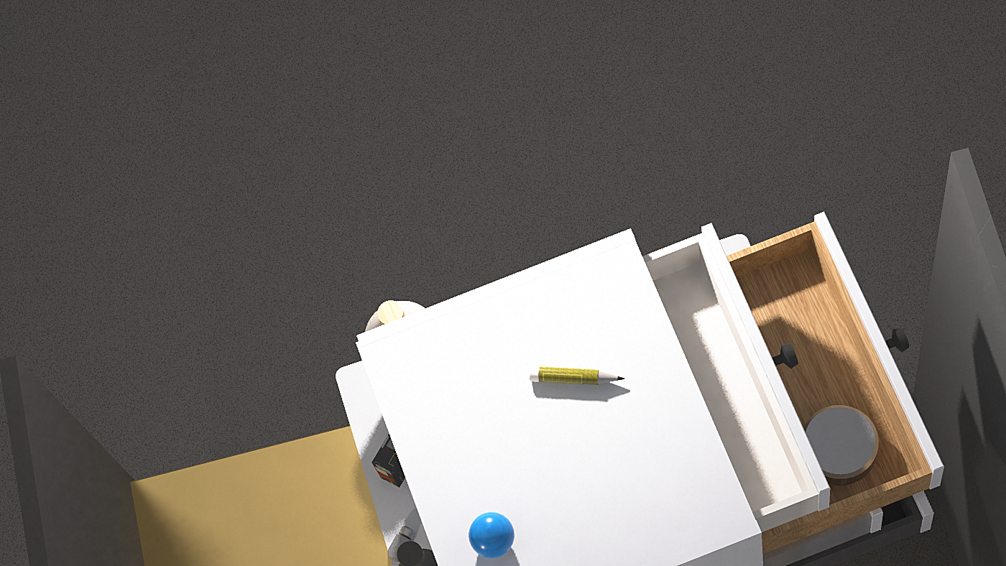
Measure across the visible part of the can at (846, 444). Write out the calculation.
True size ≈ 8.8 cm
Edge pixels: (829, 406), (861, 478)
Apparent size = √((861 - 829)² + (478 - 406)²) = 79 px
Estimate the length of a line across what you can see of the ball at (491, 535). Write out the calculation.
True size ≈ 4.6 cm
Edge pixels: (468, 535), (514, 535)
Apparent size = 514 - 468 = 46 px
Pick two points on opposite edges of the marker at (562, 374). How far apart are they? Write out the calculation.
True size ≈ 9.9 cm
Edge pixels: (529, 373), (623, 378)
Apparent size = √((623 - 529)² + (378 - 373)²) = 94 px
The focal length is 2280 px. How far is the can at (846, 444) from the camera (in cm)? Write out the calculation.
Depth = focal length × true size / apparent size = 2280 × 8.8 / 79 = 254.0 cm
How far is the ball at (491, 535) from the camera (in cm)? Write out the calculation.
Depth = focal length × true size / apparent size = 2280 × 4.6 / 46 = 228.0 cm
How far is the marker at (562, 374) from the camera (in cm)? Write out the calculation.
Depth = focal length × true size / apparent size = 2280 × 9.9 / 94 = 240.1 cm
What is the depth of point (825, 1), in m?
3.752
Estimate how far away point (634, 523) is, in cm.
235.1
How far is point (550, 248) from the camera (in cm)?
365.1
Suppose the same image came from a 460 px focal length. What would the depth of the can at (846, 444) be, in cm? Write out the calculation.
Depth = focal length × true size / apparent size = 460 × 8.8 / 79 = 51.2 cm
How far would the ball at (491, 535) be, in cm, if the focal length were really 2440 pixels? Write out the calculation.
Depth = focal length × true size / apparent size = 2440 × 4.6 / 46 = 244.0 cm
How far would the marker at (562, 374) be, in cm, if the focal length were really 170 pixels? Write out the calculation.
Depth = focal length × true size / apparent size = 170 × 9.9 / 94 = 17.9 cm
